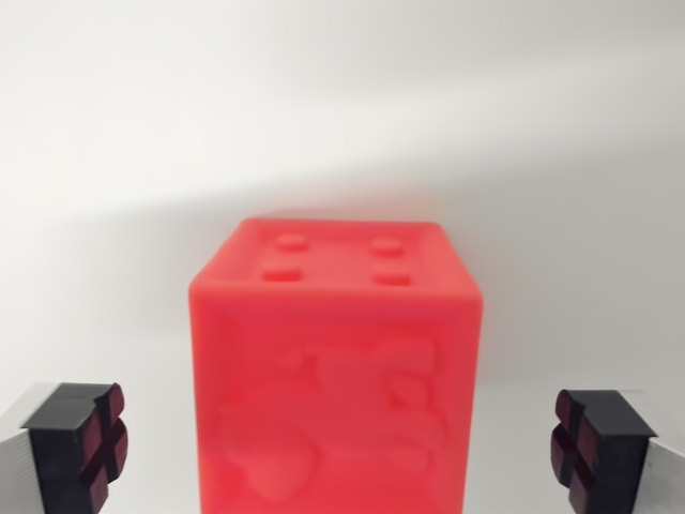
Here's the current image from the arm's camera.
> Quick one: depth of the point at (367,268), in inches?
4.5 inches.
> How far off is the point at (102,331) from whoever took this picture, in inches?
6.0 inches.
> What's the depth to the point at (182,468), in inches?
6.6 inches.
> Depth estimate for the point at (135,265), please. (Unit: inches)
5.8 inches.
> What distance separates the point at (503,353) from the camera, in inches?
6.1 inches.
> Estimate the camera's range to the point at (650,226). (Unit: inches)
5.7 inches.
